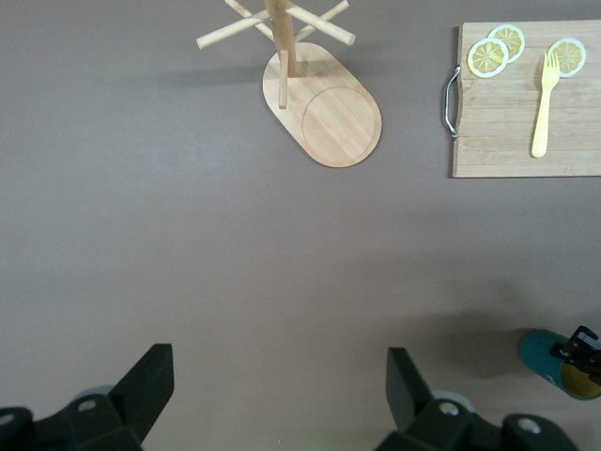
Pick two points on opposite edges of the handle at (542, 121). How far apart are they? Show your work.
True size ≈ 10.4 cm
Edges: (538, 157), (546, 90)
Size in the image = √((546 - 538)² + (157 - 90)²) = 67 px
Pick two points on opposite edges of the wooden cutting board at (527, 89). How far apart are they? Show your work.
True size ≈ 23.6 cm
Edges: (527, 23), (527, 176)
Size in the image = 176 - 23 = 153 px
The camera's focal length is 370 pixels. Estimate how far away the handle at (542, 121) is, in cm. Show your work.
Distance = focal length × true size / size in the image = 370 × 10.4 / 67 = 57.4 cm
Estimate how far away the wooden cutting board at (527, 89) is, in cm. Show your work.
Distance = focal length × true size / size in the image = 370 × 23.6 / 153 = 57.1 cm
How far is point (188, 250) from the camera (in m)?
0.634
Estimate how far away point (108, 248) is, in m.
0.636
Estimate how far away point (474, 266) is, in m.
0.631
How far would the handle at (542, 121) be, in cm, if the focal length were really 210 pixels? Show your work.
Distance = focal length × true size / size in the image = 210 × 10.4 / 67 = 32.6 cm
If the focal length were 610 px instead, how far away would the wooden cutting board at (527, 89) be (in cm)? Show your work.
Distance = focal length × true size / size in the image = 610 × 23.6 / 153 = 94.1 cm
